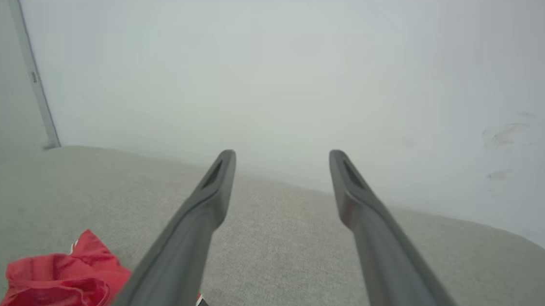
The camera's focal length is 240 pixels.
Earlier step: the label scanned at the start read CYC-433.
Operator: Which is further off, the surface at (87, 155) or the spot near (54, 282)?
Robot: surface at (87, 155)
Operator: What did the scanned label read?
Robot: CYC-433
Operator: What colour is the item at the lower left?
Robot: Bright red
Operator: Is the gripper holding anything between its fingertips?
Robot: No, it's empty
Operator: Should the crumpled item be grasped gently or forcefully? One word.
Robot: Gently
